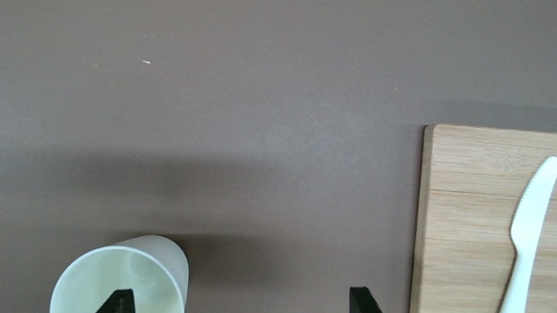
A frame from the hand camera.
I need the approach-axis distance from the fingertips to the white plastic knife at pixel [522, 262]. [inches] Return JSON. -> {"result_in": 4.4}
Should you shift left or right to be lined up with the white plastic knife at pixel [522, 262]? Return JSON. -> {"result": "right"}
